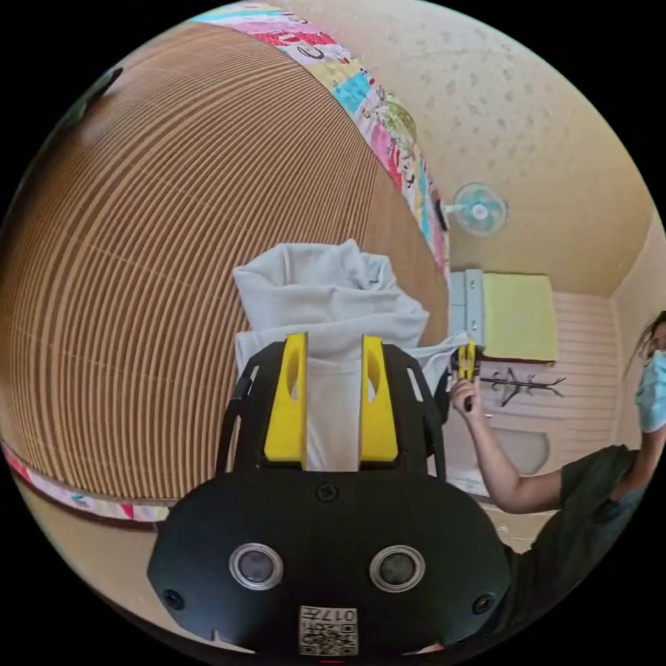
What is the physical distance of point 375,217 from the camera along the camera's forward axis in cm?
45.1

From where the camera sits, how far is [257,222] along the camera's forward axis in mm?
223

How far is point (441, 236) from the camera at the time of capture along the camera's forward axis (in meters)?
1.071

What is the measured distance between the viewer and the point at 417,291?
70.3 cm

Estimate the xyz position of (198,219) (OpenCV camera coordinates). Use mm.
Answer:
(-156, -137, 165)

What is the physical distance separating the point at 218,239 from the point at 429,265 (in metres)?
0.897

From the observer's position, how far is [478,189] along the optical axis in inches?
32.50

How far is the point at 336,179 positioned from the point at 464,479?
2.887m

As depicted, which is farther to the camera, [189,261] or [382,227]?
[382,227]

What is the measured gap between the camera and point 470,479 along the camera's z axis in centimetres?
164.1

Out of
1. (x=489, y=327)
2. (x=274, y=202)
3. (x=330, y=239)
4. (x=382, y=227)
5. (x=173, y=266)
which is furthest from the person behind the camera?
(x=489, y=327)

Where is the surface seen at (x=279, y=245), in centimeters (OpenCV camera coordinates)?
(-7.6, -13.0, 24.4)

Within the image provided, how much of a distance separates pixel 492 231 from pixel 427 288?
0.900m

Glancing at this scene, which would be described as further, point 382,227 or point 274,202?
point 382,227

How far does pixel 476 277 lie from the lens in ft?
6.121

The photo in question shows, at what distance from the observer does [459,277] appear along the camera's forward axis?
200.8 cm

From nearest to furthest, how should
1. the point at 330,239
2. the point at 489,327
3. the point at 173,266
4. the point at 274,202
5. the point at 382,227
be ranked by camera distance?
1. the point at 173,266
2. the point at 274,202
3. the point at 330,239
4. the point at 382,227
5. the point at 489,327

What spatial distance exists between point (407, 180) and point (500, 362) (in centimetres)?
222.8

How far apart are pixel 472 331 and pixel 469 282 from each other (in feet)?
1.974

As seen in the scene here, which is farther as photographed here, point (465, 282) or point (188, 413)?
point (465, 282)

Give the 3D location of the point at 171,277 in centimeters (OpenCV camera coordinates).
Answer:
(-17.1, -6.5, 15.4)

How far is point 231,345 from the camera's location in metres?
0.215

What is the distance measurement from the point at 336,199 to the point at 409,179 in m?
0.644
